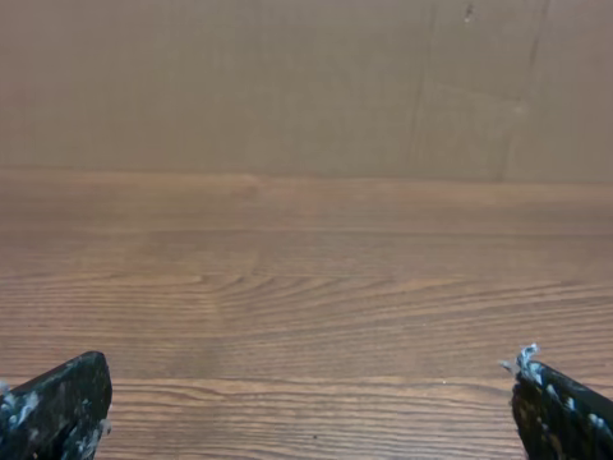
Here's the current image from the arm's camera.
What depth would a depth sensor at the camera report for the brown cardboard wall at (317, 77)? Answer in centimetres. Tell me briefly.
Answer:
Estimated at 56.3 centimetres.
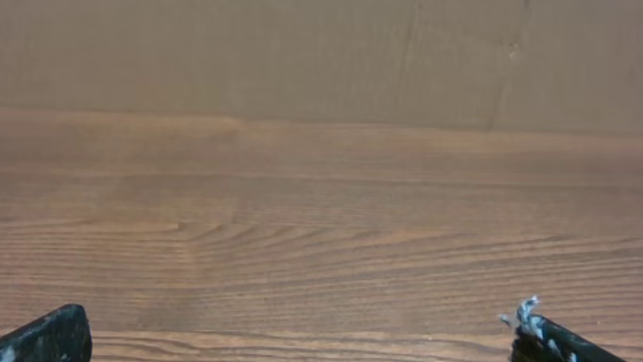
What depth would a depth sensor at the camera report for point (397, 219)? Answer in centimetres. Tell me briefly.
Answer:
Estimated at 43.1 centimetres.
